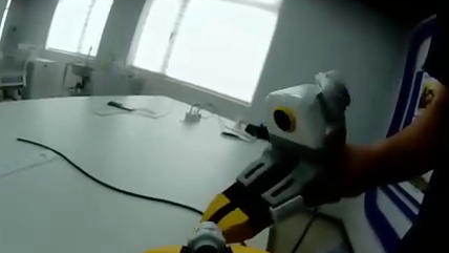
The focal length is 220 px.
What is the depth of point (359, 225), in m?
1.833
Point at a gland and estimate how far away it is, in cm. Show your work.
Location: (206, 245)
Edge pixels: (187, 239), (225, 246)
Size in pixels = √((225 − 187)² + (246 − 239)²) = 39 px
Actual size ≈ 2.0 cm
Distance from the camera = focal length × actual size ÷ size in pixels = 220 × 2.0 ÷ 39 = 11.3 cm
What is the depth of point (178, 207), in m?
0.518
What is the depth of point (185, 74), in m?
2.627
